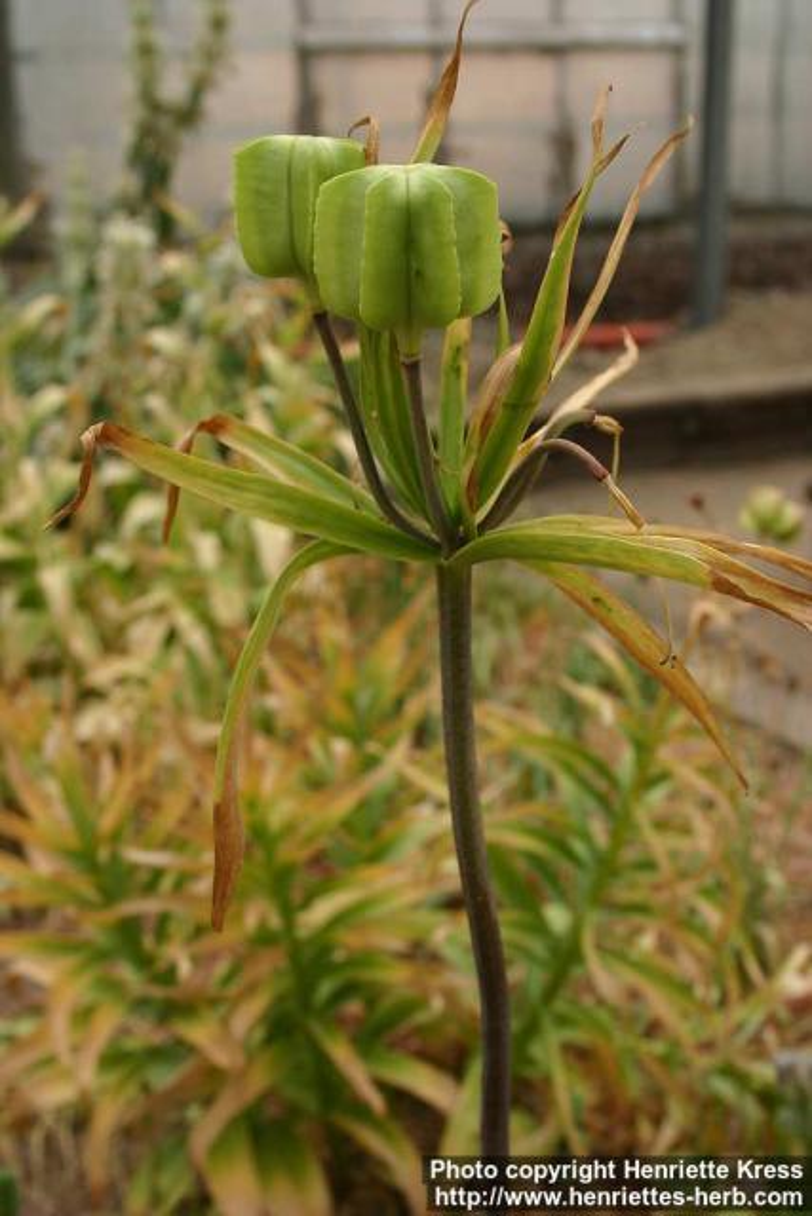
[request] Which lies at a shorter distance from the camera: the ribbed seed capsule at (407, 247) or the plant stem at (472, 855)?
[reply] The ribbed seed capsule.
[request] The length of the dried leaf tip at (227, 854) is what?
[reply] 3.3 cm.
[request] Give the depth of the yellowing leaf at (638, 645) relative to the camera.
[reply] 51.2 cm.
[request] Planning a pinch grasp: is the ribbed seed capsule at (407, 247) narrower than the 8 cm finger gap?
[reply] Yes.
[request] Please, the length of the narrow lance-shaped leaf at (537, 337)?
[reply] 9.1 cm.
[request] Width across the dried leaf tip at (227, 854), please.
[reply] 0.6 cm.
